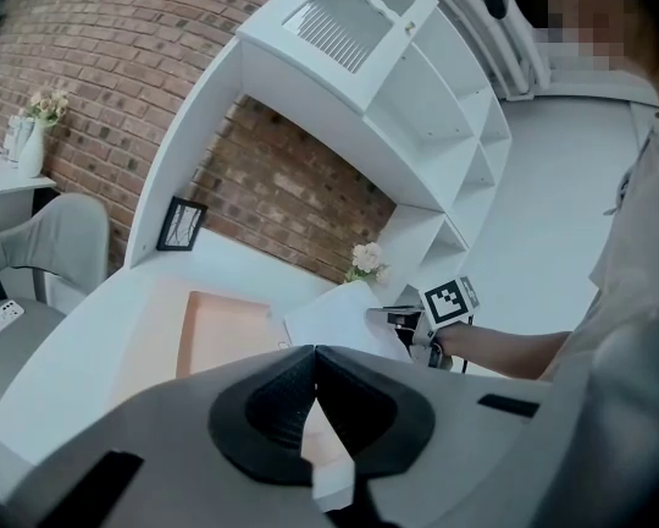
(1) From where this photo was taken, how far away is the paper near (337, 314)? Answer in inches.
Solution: About 14.8 in.
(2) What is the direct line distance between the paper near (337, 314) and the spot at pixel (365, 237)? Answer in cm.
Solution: Roughly 52.9 cm in a straight line.
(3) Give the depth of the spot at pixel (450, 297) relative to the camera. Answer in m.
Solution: Close to 0.249 m.
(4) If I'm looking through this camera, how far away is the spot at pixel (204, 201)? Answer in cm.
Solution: Its depth is about 51.7 cm.
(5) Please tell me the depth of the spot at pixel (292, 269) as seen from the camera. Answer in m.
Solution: Somewhere near 0.660 m.
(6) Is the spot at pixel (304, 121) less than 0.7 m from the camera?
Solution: Yep
